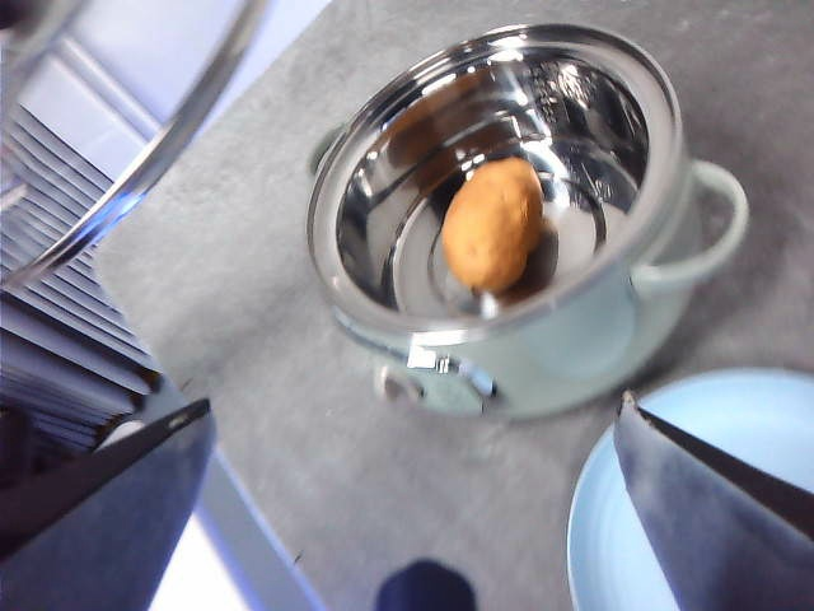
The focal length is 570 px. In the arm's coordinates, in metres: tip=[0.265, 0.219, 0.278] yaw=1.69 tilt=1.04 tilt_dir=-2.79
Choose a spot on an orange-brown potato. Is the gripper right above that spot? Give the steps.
Orange-brown potato: pixel (495, 223)
Spot straight below the gripper: (577, 593)
Error right in the picture ≈ -0.006 m
Error up in the picture ≈ 0.199 m
Picture right, in the arm's axes = (cos(yaw), sin(yaw)) = (cos(1.69), sin(1.69)) = (-0.119, 0.993)
Picture up, in the arm's axes = (-sin(yaw), cos(yaw)) = (-0.993, -0.119)
Move = error right × picture right + error up × picture up = -0.006 × (-0.119, 0.993) + 0.199 × (-0.993, -0.119) = (-0.197, -0.030) m
Goal = tip + move = (0.265, 0.219) + (-0.197, -0.030) = (0.068, 0.189) m
Distance to move = √((-0.197)² + (-0.030)²) = 0.199 m
Lined up (within 0.02 m)? 0.199 ≥ 0.02, so no
